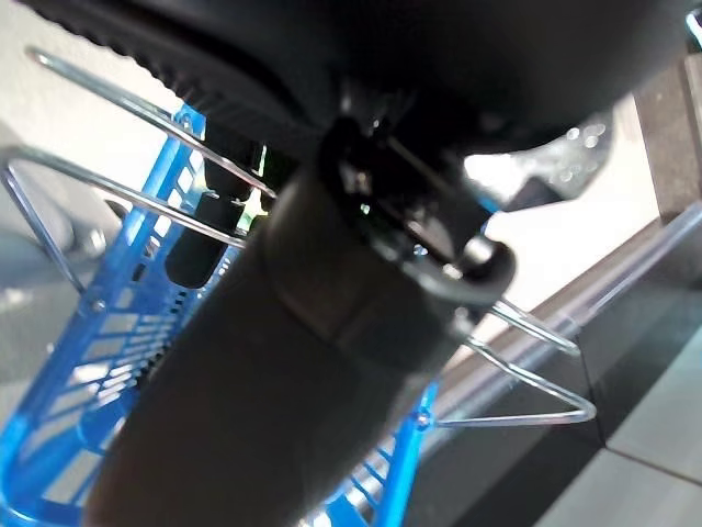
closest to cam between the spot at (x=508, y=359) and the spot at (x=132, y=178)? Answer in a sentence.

Of the spot at (x=508, y=359) and the spot at (x=132, y=178), the camera is closer to the spot at (x=132, y=178).

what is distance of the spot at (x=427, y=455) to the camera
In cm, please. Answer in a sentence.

Seen from the camera, the spot at (x=427, y=455) lies at a depth of 51.7 cm.

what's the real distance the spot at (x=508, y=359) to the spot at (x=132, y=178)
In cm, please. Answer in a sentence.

The distance separating the spot at (x=508, y=359) and the spot at (x=132, y=178) is roughly 70.6 cm.

